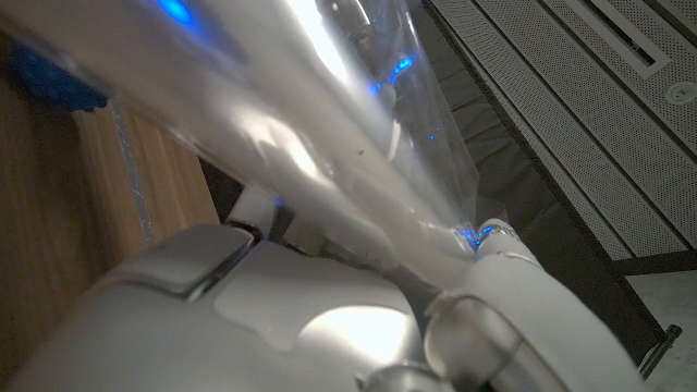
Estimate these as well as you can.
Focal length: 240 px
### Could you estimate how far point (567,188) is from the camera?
Approximately 66.9 cm.

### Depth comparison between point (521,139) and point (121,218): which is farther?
Point (521,139).

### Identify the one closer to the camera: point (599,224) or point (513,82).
Point (599,224).

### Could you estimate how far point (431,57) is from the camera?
Approximately 77.5 cm.

